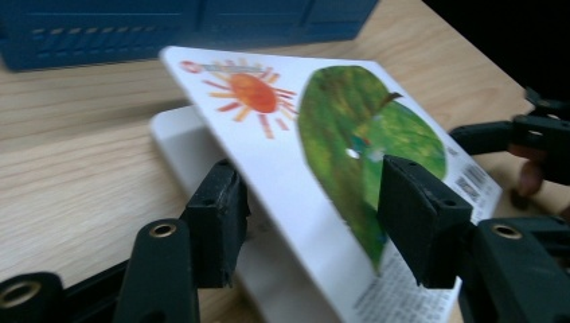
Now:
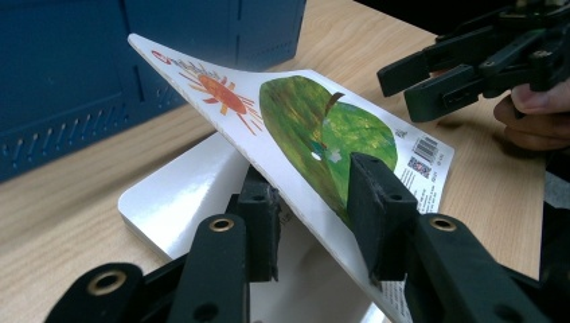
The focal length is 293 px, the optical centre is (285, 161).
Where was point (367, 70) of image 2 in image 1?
[423, 77]
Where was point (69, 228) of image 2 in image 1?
[87, 144]
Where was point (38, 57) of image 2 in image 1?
out of view
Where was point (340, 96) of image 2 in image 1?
[398, 96]
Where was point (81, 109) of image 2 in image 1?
[132, 17]
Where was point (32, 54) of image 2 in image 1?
out of view
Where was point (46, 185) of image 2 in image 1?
[72, 89]
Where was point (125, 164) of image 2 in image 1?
[161, 94]
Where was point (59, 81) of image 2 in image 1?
out of view
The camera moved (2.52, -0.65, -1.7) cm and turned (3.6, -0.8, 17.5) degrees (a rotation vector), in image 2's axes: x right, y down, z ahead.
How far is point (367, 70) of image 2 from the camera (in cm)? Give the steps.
In image 1: (423, 77)
Lens distortion: small
With the camera's turn undone = (423, 77) rotated by (-3.6, 0.8, -17.5) degrees = (397, 58)
Disparity in x = 397 - 367 = 30 px
Pixels from centre = 397 - 285 = 112 px
Depth = (focal length * move right - pixels from centre * move ahead) / disparity = (293 * 2.52 - 112 * (-1.7)) / 30 = (738.36 - (-190.4)) / 30 = 928.76 / 30 = 31.0 cm
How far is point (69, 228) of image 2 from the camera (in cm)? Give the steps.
In image 1: (87, 144)
Lens distortion: small
With the camera's turn undone = (87, 144) rotated by (-3.6, 0.8, -17.5) degrees = (99, 222)
Disparity in x = 99 - 69 = 30 px
Pixels from centre = 99 - 285 = -186 px
Depth = (focal length * move right - pixels from centre * move ahead) / disparity = (293 * 2.52 - (-186) * (-1.7)) / 30 = (738.36 - 316.2) / 30 = 422.16 / 30 = 14.1 cm
